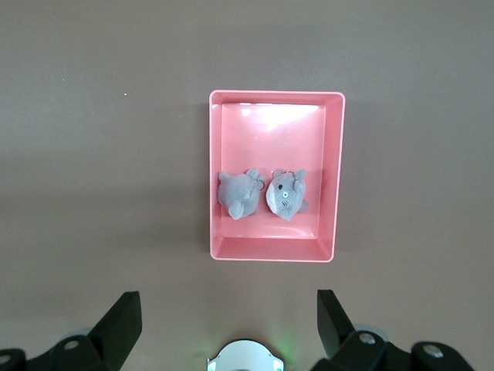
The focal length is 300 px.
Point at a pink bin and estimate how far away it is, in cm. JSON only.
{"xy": [331, 178], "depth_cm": 59.0}
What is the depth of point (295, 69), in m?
0.607
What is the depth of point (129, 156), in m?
0.651
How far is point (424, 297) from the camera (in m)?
0.698
